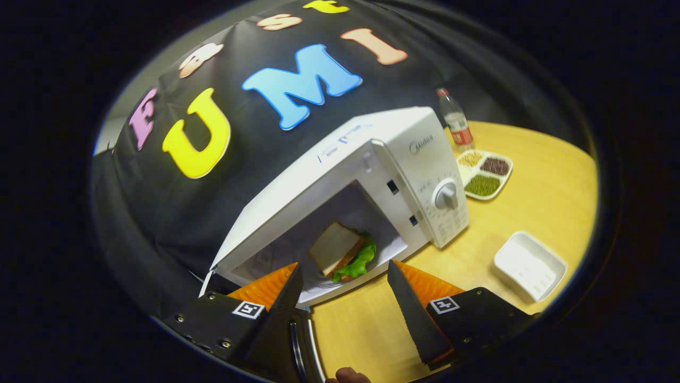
[INFO] the microwave at <372, 154> depth: 170 millimeters
[INFO] the spot at pixel <417, 149> or the spot at pixel <462, 116> nearer camera: the spot at pixel <417, 149>
[INFO] nearer the camera, the spot at pixel <322, 293> or the spot at pixel <388, 95>: the spot at pixel <322, 293>
[INFO] the spot at pixel <274, 101> camera range: 458 millimeters
